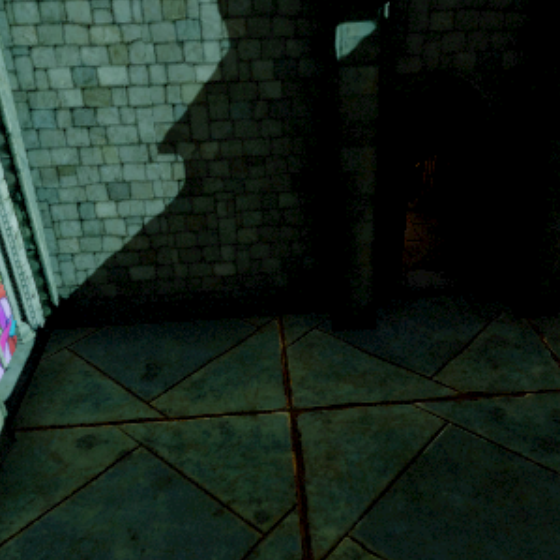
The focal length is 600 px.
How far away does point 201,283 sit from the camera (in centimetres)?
1056

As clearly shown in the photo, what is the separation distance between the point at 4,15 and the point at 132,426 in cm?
602

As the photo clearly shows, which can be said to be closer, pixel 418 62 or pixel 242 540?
pixel 242 540

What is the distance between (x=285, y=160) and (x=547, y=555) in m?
6.51

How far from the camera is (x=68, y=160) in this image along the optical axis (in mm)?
9434

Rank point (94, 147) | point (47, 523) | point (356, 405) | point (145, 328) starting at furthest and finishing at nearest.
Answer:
point (145, 328)
point (94, 147)
point (356, 405)
point (47, 523)

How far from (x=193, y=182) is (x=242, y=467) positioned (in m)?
4.54

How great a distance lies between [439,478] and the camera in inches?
295

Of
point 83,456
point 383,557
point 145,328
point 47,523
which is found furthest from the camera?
point 145,328

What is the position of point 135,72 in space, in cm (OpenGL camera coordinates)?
(-212, 309, -891)

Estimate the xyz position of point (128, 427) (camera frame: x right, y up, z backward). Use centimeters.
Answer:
(-210, -206, -842)

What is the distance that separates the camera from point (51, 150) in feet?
30.7

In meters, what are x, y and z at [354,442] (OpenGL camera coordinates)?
(1.02, -2.18, -8.04)

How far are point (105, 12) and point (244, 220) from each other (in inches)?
146

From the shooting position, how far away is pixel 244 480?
7572mm

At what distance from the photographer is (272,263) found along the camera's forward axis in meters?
10.5

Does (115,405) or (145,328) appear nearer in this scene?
(115,405)

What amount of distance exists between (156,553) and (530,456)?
4808 mm

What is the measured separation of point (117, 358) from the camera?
975 cm

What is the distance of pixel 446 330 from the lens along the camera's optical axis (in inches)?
398

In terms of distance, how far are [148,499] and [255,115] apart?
5.71 m

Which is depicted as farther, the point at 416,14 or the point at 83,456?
the point at 416,14

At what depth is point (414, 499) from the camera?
23.7 ft
